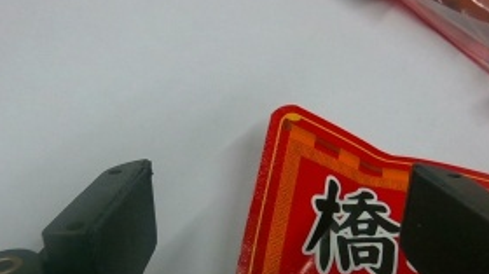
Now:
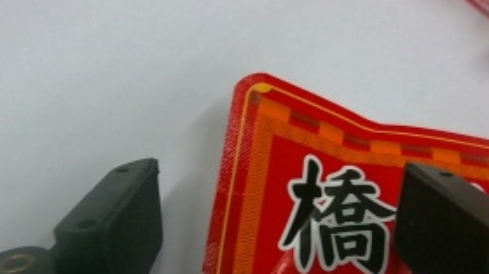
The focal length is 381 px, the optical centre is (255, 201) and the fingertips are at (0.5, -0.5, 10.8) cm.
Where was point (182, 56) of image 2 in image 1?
[223, 89]
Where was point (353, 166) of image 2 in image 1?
[367, 188]
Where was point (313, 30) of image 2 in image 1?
[334, 74]
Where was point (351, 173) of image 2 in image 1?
[365, 194]
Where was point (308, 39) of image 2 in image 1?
[330, 81]
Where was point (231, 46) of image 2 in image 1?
[264, 83]
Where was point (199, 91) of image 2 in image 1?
[236, 118]
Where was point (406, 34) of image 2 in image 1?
[414, 81]
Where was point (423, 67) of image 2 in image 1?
[429, 110]
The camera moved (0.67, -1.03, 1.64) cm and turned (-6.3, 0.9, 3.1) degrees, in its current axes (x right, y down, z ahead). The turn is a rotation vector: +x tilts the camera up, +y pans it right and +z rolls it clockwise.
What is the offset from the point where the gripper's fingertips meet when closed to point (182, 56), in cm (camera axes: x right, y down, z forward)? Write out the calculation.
Same point in image 1: (223, 89)
Lens distortion: small
Without the rotation = (223, 89) rotated by (6.3, -0.9, -3.1) degrees = (208, 44)
Parallax in x = 208 - 182 = 26 px
Pixels from centre = 208 - 255 = -47 px
Depth = (focal length · move right - pixels from centre · move ahead) / parallax = (381 · 0.67 - (-47) · 1.64) / 26 = (255.27 - (-77.08)) / 26 = 332.35 / 26 = 12.8 cm
Right of the camera = (x - centre x) · depth / focal length = (182 - 255) · 12.8 / 381 = -2.5 cm
Down from the camera = (y - centre y) · depth / focal length = (56 - 201) · 12.8 / 381 = -4.9 cm
From the fingertips = (right, down, depth) - fingertips = (-2.5, -4.9, 12.8) - (0.5, -0.5, 10.8) = (-3.0, -4.4, 2.0) cm
Between the fingers? no
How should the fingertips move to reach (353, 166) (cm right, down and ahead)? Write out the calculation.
Same point in image 1: (367, 188)
Lens distortion: small
Without the rotation = (367, 188) rotated by (6.3, -0.9, -3.1) degrees = (360, 140)
Parallax in y = 140 - 166 = -26 px
Pixels from centre = 140 - 201 = -61 px
Depth = (focal length · move down - pixels from centre · move ahead) / parallax = (381 · (-1.03) - (-61) · 1.64) / (-26) = (-392.43 - (-100.04)) / (-26) = -292.39 / (-26) = 11.2 cm
Right of the camera = (x - centre x) · depth / focal length = (353 - 255) · 11.2 / 381 = 2.9 cm
Down from the camera = (y - centre y) · depth / focal length = (166 - 201) · 11.2 / 381 = -1.0 cm
From the fingertips = (right, down, depth) - fingertips = (2.9, -1.0, 11.2) - (0.5, -0.5, 10.8) = (2.4, -0.5, 0.4) cm
Between the fingers? maybe
